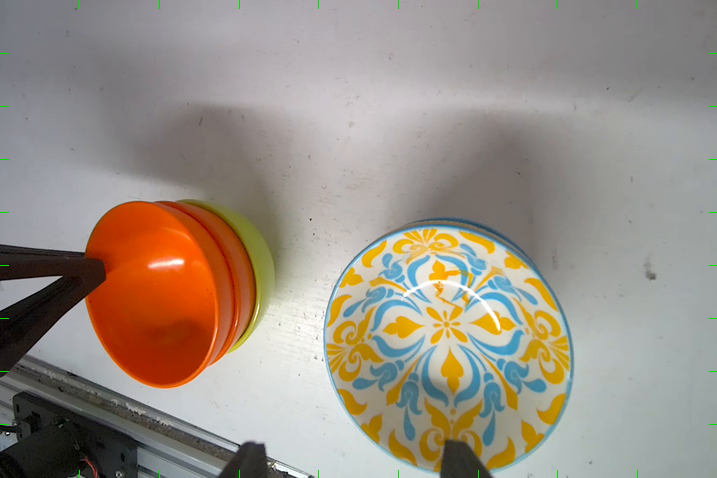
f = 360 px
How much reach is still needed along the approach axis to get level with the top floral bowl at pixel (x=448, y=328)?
0.116 m

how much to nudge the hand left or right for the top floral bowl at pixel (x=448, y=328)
Right by 0.058 m

